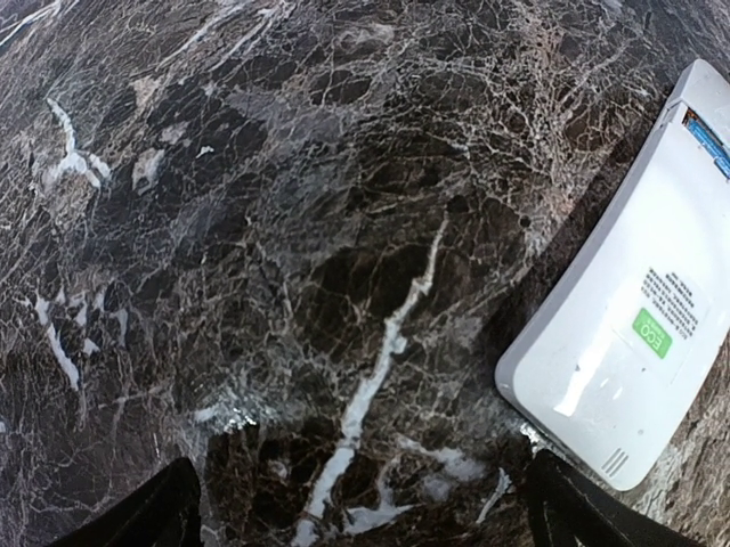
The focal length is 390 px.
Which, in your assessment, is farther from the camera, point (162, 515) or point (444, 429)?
point (444, 429)

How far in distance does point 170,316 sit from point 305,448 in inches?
2.18

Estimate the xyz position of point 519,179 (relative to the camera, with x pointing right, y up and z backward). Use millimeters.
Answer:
(49, 29, -108)

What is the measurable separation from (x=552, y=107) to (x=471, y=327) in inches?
3.07

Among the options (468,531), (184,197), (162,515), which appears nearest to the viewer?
(162,515)

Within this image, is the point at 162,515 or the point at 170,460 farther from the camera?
the point at 170,460

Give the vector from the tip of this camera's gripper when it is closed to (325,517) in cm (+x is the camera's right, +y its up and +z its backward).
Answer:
(-1.1, -1.5, -0.4)

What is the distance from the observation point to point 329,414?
0.333 ft

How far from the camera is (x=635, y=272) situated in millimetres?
84

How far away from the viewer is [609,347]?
8.2 centimetres

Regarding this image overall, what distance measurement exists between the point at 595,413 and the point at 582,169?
0.07 meters

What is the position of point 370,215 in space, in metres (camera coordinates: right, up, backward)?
(0.004, 0.017, -0.109)

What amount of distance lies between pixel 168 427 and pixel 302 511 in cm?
4.7

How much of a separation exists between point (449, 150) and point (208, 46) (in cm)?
9.8

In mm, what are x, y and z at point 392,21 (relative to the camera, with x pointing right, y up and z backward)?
(13, 91, -119)

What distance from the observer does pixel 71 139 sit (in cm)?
12.2

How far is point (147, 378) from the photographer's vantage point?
4.18 inches

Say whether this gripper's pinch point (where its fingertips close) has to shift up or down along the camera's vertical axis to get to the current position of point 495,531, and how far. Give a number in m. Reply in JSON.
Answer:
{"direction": "down", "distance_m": 0.021}

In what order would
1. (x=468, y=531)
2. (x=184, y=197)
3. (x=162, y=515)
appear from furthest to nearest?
(x=184, y=197)
(x=468, y=531)
(x=162, y=515)

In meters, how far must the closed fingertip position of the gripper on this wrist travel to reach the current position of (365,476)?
0.006

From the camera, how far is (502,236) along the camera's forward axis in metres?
0.11

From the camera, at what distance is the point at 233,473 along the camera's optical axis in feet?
0.33

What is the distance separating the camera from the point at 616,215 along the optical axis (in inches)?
3.54

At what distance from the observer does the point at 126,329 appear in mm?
109

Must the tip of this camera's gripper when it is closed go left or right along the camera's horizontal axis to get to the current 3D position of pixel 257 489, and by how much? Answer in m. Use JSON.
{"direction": "left", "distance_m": 0.031}
